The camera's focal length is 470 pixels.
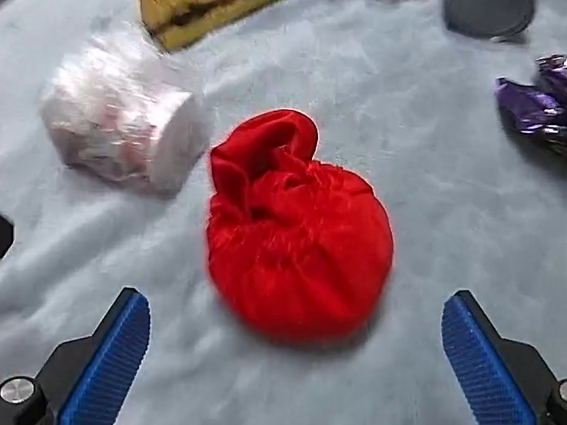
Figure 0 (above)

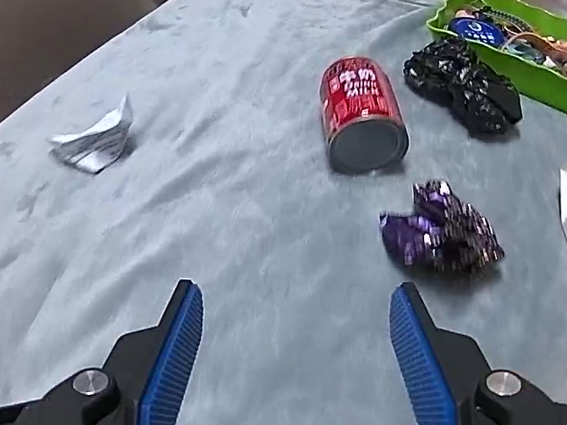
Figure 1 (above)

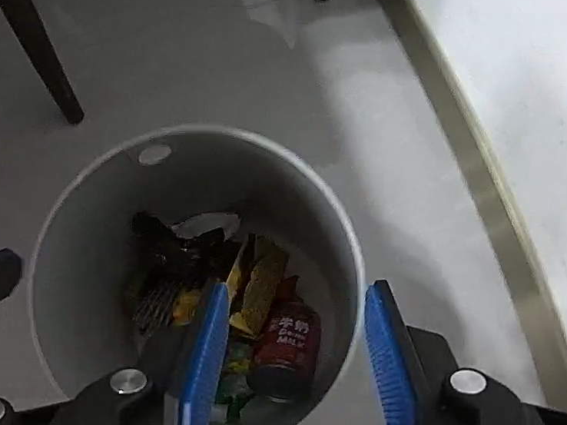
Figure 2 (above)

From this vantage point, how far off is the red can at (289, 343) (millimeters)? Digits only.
466
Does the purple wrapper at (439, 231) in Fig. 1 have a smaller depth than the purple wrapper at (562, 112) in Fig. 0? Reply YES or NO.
NO
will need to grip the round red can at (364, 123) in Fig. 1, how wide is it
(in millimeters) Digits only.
60
